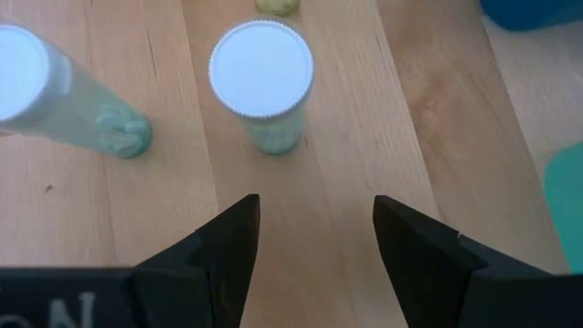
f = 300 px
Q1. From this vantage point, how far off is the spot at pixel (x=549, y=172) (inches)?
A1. 5.1 in

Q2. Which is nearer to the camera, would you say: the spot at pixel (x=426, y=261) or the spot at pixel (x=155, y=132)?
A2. the spot at pixel (x=426, y=261)

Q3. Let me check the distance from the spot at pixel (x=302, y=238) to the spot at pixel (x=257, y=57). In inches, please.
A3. 3.1 in

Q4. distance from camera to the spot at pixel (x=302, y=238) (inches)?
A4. 5.0 in

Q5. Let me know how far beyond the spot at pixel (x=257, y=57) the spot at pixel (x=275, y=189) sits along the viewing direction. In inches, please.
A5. 2.2 in

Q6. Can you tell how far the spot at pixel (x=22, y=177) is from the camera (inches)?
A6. 5.1 in

